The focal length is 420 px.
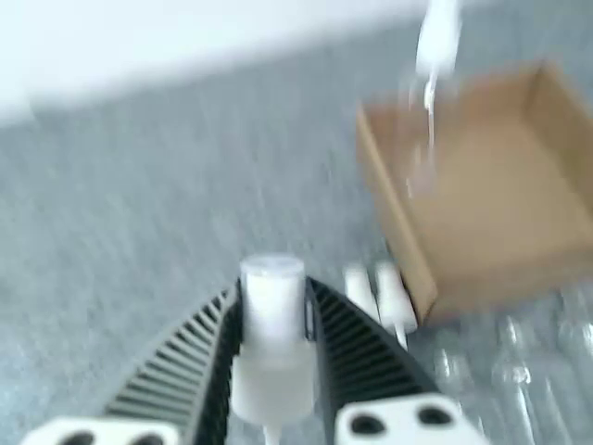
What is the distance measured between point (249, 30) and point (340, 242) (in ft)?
0.781

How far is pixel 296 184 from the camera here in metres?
0.319

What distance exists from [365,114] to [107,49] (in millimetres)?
260

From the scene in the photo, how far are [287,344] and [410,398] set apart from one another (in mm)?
51

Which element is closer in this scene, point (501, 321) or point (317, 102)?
point (501, 321)

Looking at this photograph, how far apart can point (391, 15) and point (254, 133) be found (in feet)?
0.622

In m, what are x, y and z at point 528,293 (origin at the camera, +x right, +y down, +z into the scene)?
(0.147, 0.042, 0.264)

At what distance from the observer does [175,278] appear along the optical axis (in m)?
0.297

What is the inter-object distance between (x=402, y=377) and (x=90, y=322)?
0.866 feet

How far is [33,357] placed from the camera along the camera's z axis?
0.284 m

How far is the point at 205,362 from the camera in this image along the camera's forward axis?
91mm

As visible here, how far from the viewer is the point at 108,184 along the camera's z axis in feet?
1.126

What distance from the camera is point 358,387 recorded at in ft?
0.273

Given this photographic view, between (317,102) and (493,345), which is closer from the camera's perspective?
(493,345)

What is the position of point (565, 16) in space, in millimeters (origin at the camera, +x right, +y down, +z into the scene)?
(255, -198, 392)

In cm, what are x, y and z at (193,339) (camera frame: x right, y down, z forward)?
(-2.4, 2.7, 9.8)

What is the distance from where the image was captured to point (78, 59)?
402mm

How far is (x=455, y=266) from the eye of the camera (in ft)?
0.927

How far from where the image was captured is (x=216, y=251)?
0.990 ft

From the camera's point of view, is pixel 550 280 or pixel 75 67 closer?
pixel 550 280

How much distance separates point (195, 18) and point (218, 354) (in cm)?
37.1
